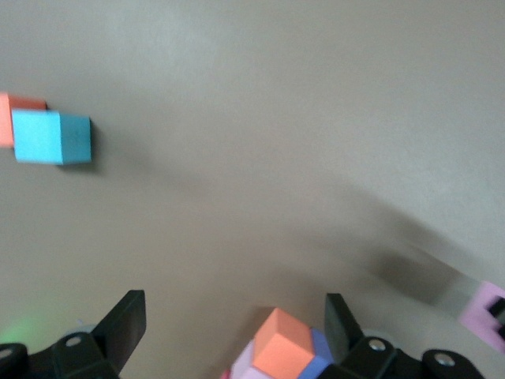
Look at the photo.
How far does the orange block @ <282, 339> sit from the gripper fingertips? I need it in millimeters. Roughly is fine. Digits only. Answer: 263
Where is the light blue cube @ <51, 137> relative to my fingertips, in my own frame? I need it in millimeters. Roughly is fine. Digits only. Use signs: + is right and down and forward. Answer: -235, -111, 212
How far forward, along the gripper's axis, is the purple block @ <242, 367> from the tips of the jaws? I need it in millimeters. Roughly is fine. Digits only. Answer: 245
If we only count the gripper's forward direction, how far is the pink block @ <486, 295> from the fingertips? I need it in millimeters. Roughly is fine. Digits only. Answer: 130
Which way is the pink block @ <486, 295> from the fingertips, left or right, and how far? I need it in millimeters. Roughly is fine. Digits only. Positive means right. Answer: 238
Up or down in my own frame, to aim at the purple block @ <242, 367>? Answer: down
